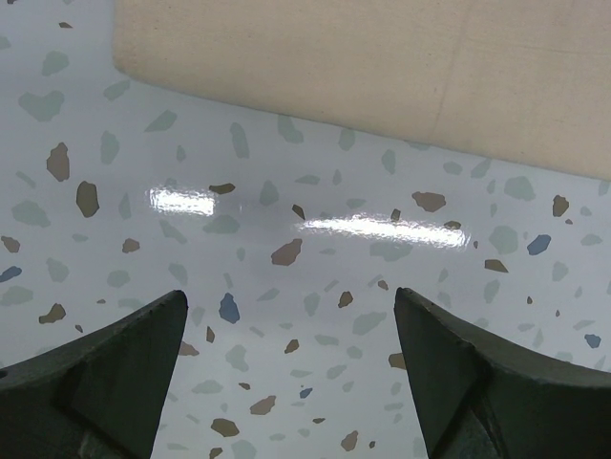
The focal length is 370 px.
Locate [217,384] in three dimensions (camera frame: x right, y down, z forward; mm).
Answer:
(-65, 104, 254)

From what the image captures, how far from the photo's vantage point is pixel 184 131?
19.6 centimetres

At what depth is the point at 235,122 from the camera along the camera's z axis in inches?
7.73

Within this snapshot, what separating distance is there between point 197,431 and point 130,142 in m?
0.20

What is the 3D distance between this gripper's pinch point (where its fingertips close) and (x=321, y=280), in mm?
84

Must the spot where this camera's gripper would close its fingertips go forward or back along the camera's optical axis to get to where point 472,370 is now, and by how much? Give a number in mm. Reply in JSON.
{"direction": "back", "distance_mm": 67}

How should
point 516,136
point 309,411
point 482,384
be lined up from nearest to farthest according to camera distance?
point 482,384 < point 516,136 < point 309,411

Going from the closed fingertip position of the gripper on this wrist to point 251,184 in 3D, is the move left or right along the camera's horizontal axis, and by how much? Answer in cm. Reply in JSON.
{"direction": "left", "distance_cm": 2.5}

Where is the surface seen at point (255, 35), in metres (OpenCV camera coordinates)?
(-0.028, -0.097, 0.183)

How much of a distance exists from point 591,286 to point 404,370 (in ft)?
0.45

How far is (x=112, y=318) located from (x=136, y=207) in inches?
3.01

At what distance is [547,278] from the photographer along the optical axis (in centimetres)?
24.1

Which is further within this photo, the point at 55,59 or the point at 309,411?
the point at 309,411

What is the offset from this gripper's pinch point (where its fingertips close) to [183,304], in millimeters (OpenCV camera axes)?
(-42, 4, -4)

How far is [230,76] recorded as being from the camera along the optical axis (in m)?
0.19

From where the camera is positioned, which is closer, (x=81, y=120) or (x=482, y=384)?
(x=482, y=384)

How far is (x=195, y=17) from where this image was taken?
179 millimetres

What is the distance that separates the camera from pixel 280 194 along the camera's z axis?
21.1cm

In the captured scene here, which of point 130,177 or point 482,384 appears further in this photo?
point 130,177

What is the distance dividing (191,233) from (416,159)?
0.445 feet

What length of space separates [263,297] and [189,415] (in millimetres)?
109

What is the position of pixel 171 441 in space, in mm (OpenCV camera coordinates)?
(-102, 152, 269)

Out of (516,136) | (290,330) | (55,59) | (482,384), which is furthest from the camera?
(290,330)

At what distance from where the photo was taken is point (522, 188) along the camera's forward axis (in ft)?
0.72

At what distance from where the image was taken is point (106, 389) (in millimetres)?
87

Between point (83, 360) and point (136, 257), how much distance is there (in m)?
0.15

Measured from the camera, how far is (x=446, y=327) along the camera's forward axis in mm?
100
